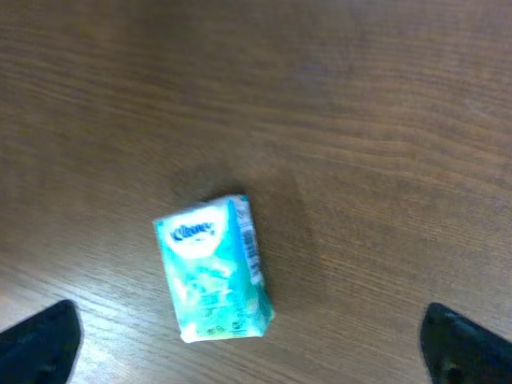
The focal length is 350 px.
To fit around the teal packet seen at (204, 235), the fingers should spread five centimetres.
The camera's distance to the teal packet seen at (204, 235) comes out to nineteen centimetres.
